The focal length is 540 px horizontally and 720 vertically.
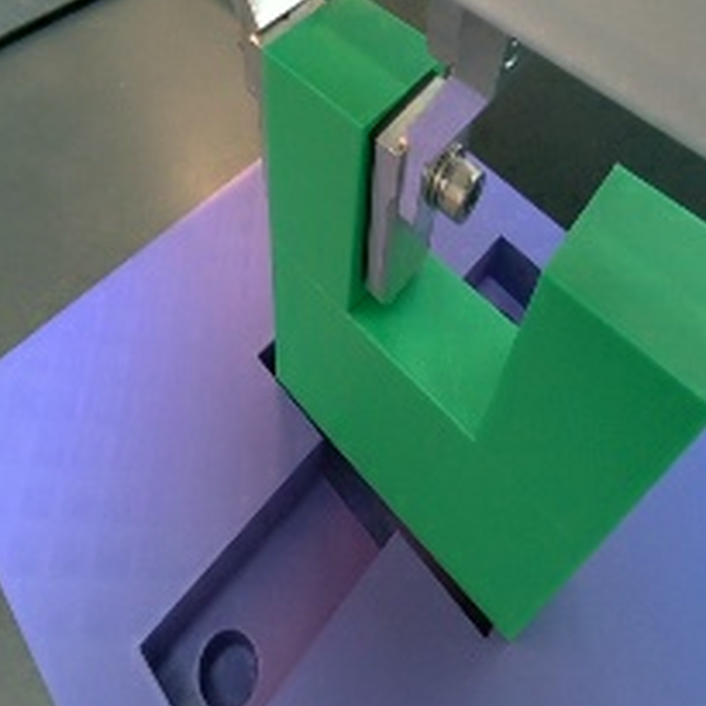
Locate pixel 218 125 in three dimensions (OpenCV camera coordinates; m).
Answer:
(-0.085, -0.108, 0.331)

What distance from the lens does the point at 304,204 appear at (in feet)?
0.42

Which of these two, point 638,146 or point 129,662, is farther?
point 638,146

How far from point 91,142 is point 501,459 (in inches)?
11.66

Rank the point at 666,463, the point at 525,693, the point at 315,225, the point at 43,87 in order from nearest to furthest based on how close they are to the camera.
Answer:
the point at 666,463, the point at 315,225, the point at 525,693, the point at 43,87

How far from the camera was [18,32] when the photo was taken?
35.5 centimetres

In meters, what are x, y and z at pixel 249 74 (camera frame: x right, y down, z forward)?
(-0.025, -0.052, 0.129)

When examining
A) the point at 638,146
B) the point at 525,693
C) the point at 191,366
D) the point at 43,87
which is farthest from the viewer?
the point at 43,87

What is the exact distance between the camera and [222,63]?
35.9 cm

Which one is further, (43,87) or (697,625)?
(43,87)

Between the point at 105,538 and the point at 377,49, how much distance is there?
5.25 inches

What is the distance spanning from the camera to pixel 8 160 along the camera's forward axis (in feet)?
0.99

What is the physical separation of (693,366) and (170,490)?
0.476 ft

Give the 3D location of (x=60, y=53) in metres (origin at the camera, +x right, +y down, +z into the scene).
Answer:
(-0.202, -0.156, 0.351)

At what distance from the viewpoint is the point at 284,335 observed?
17.0cm

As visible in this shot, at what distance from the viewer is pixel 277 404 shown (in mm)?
190

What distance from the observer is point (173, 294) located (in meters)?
0.21

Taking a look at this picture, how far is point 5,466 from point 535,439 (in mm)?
163

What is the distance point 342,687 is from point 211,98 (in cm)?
28.7

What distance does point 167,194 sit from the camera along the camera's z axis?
0.30 meters

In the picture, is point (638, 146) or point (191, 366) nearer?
point (191, 366)

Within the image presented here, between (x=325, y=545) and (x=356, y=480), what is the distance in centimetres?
2.1

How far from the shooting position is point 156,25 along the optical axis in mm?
372
